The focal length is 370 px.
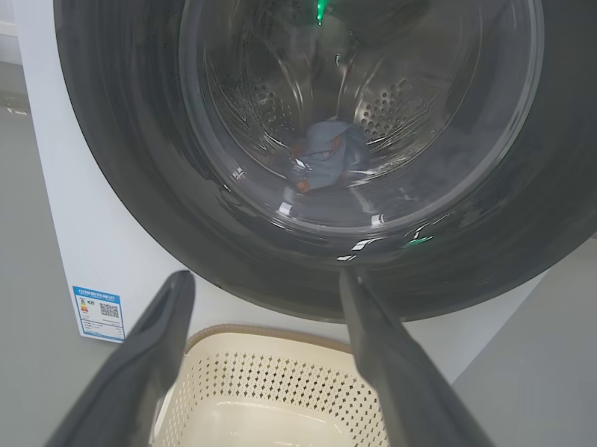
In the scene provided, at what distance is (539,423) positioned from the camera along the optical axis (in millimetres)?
595

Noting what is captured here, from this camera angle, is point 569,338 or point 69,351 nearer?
point 69,351

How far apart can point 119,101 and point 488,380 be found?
2.275 feet

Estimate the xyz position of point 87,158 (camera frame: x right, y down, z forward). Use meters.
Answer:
(-0.215, -0.066, 0.359)

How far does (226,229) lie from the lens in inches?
14.74

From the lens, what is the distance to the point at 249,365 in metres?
0.51

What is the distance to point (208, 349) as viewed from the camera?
47.5 centimetres

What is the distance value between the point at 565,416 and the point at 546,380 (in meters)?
0.06

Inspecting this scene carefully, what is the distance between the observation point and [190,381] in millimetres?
471

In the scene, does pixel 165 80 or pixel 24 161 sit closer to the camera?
pixel 165 80

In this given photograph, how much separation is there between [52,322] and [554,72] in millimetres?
712

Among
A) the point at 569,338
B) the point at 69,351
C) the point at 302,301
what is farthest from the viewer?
the point at 569,338

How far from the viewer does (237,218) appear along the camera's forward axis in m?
0.37

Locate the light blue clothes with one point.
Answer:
(326, 154)

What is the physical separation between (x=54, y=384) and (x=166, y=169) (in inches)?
15.06

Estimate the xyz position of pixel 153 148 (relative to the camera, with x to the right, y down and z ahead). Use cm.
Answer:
(-13.3, -6.8, 32.6)

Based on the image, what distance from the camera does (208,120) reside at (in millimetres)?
347

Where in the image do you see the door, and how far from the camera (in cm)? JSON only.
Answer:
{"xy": [136, 176], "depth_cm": 33.5}

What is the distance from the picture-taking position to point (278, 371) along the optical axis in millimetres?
517
